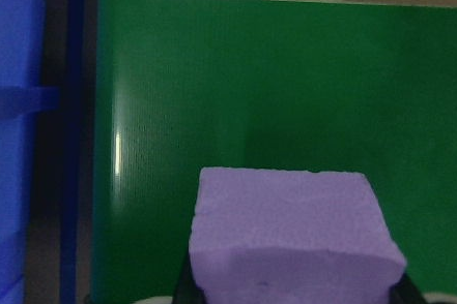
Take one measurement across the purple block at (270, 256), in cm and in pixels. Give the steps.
Real size ≈ 5.8 cm
Opposite edges: (191, 256), (403, 256)
Size in the image = 403 - 191 = 212 px
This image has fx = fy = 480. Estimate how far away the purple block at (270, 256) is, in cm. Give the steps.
Depth = focal length · real size / size in the image = 480 · 5.8 / 212 = 13.1 cm
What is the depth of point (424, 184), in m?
0.230
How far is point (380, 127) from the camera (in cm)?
22.9
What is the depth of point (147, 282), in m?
0.230
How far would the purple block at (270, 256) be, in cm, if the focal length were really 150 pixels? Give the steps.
Depth = focal length · real size / size in the image = 150 · 5.8 / 212 = 4.1 cm
